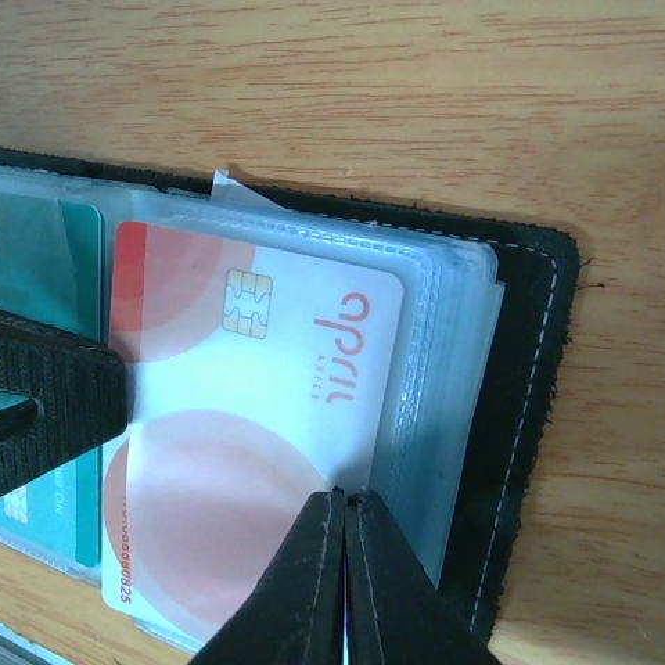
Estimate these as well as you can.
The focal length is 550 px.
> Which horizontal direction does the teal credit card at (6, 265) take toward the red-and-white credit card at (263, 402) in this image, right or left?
Right
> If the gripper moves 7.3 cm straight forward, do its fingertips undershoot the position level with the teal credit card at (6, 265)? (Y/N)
N
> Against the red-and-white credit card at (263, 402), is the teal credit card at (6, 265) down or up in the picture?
Up
